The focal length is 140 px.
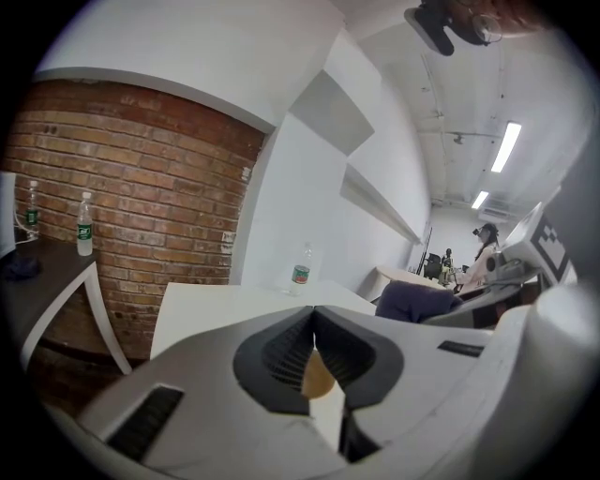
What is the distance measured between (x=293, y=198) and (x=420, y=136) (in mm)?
2784

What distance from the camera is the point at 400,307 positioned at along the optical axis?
0.398 feet

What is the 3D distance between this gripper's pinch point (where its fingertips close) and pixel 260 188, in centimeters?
46.4

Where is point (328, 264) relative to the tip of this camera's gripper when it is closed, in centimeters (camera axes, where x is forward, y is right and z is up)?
(101.3, 17.4, -18.0)

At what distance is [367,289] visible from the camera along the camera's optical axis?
1793mm

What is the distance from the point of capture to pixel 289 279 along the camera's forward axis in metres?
0.629

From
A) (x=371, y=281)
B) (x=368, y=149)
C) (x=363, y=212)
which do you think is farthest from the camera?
(x=371, y=281)

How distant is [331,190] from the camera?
68.1 cm

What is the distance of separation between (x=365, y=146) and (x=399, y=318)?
104.9 centimetres

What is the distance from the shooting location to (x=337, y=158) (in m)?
0.662

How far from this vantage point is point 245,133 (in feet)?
1.724

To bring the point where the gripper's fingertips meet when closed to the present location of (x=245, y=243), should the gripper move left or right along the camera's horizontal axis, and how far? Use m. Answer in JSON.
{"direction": "left", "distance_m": 0.238}

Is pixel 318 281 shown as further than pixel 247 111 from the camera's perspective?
Yes

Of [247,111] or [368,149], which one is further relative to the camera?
[368,149]

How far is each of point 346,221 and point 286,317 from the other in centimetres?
111.6

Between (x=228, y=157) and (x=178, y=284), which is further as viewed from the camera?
(x=228, y=157)

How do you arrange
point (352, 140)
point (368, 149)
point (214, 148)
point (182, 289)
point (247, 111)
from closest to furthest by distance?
1. point (182, 289)
2. point (247, 111)
3. point (214, 148)
4. point (352, 140)
5. point (368, 149)

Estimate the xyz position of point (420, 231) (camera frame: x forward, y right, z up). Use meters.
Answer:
(2.910, 2.800, 0.124)

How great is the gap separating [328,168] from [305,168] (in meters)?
0.142

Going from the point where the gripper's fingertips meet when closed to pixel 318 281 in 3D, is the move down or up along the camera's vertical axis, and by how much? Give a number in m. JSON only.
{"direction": "down", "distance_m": 0.196}

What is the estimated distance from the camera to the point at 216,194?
52.9 centimetres

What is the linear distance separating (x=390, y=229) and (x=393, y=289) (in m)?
2.028

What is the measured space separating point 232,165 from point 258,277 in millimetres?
496

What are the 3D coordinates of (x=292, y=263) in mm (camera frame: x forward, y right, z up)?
(628, -60, -126)

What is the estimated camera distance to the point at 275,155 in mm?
474

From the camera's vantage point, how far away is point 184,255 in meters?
0.490

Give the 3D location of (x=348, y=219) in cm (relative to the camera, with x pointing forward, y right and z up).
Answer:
(114.3, 35.0, 13.6)
